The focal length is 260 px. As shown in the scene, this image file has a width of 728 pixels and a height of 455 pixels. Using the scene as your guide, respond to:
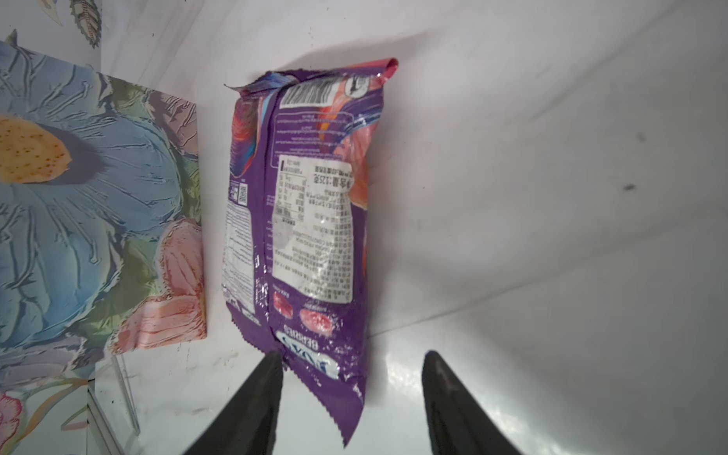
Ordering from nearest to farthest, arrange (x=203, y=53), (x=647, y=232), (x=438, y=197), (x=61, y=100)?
1. (x=647, y=232)
2. (x=438, y=197)
3. (x=61, y=100)
4. (x=203, y=53)

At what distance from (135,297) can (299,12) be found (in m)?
0.21

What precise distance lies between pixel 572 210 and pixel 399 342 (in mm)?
87

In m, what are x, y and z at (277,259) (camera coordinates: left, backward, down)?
(0.045, -0.135, 0.015)

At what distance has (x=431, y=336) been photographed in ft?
0.40

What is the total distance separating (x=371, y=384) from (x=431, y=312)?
0.167 ft

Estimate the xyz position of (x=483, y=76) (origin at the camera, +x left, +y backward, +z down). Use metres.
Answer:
(-0.047, -0.105, -0.056)

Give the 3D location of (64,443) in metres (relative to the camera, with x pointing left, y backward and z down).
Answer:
(0.574, -0.487, 0.387)

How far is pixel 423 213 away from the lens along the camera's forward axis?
121mm

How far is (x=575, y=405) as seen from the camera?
0.310 feet

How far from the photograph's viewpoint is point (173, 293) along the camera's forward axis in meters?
0.20

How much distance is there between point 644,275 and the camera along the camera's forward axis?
0.08m

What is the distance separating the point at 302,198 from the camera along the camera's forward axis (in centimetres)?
12.0

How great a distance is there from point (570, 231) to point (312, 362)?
12.3 centimetres

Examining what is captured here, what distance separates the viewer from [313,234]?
0.12m

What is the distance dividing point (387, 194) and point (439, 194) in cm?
2.6

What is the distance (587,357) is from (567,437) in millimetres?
27

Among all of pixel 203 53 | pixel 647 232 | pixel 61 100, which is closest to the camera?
pixel 647 232

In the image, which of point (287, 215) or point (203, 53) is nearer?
point (287, 215)

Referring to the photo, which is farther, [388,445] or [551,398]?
[388,445]

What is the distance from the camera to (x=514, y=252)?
0.10 metres

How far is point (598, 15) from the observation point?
0.09m
